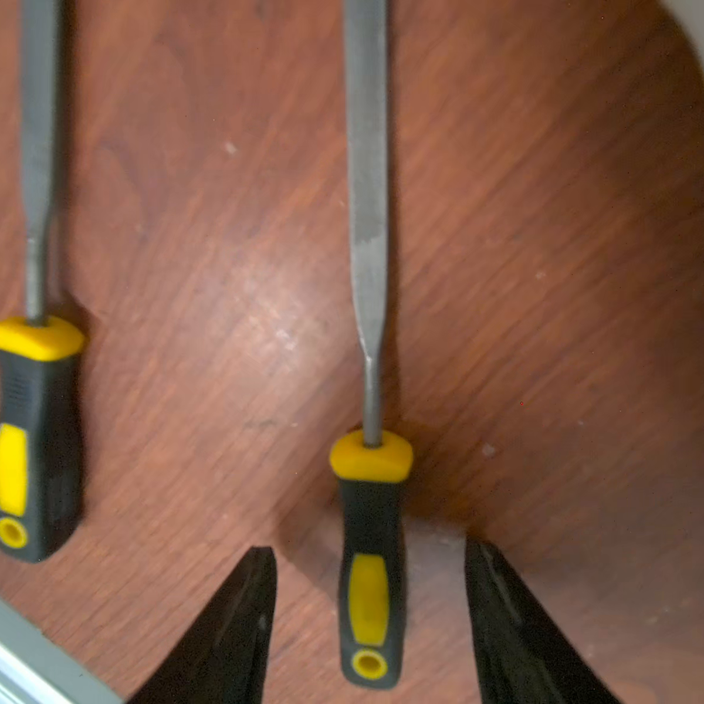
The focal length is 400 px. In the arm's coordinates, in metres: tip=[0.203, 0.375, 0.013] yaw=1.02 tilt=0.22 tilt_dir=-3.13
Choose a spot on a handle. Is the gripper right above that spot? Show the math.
Handle: pixel (37, 443)
Going straight down, the gripper lands at: (379, 573)
Gap right in the image ~ -0.078 m
Gap up in the image ~ 0.031 m
Image right, in the arm's axes = (cos(yaw), sin(yaw)) = (cos(1.02), sin(1.02)) = (0.523, 0.852)
Image up, in the arm's axes = (-sin(yaw), cos(yaw)) = (-0.852, 0.523)
Move = gap right * image right + gap up * image up = -0.078 * (0.523, 0.852) + 0.031 * (-0.852, 0.523) = (-0.067, -0.050) m
Target = tip + move = (0.203, 0.375) + (-0.067, -0.050) = (0.136, 0.325) m
Length of the move = sqrt((-0.067)**2 + (-0.050)**2) = 0.084 m
Lined up (within 0.02 m)? 0.084 >= 0.02, so no
